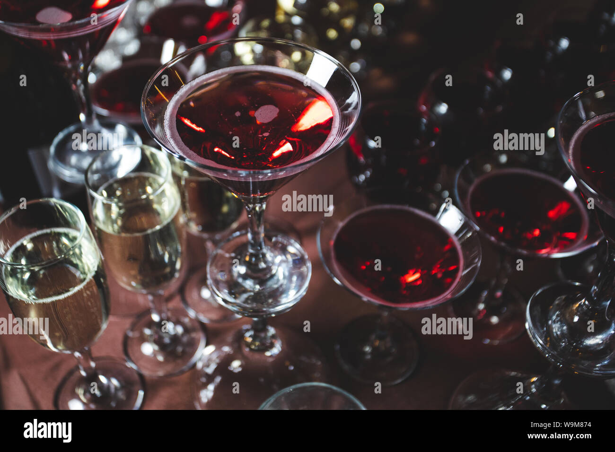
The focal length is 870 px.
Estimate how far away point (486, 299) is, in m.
0.590
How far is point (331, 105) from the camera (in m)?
0.459
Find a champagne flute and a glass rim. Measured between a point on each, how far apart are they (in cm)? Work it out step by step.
Champagne flute: pixel (144, 253), depth: about 49.5 cm
Glass rim: pixel (264, 42), depth: about 47.8 cm
Offset in the image plane: about 13.6 cm
Depth offset = 49.5 - 47.8 = 1.7 cm
Total distance = sqrt(offset in the image plane^2 + depth offset^2) = sqrt(13.6^2 + 1.7^2) = 13.7 cm
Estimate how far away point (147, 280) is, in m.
0.505
